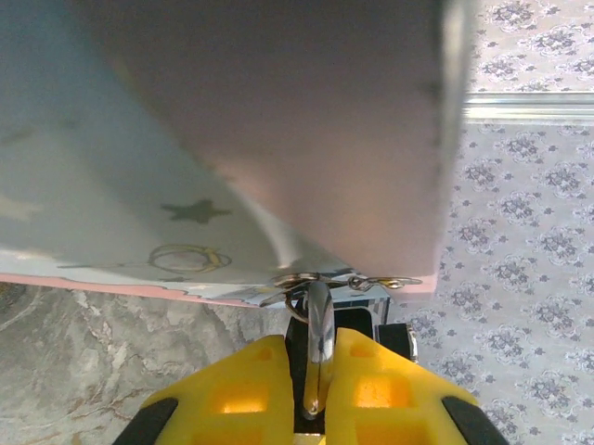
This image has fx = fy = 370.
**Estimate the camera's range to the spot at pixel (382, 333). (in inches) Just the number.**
8.3

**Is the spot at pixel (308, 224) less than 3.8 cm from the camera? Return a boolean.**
False

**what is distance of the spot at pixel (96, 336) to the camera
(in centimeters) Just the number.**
12.6

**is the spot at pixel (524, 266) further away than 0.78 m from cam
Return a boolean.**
False

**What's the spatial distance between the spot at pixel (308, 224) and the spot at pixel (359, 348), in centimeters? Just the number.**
3.6

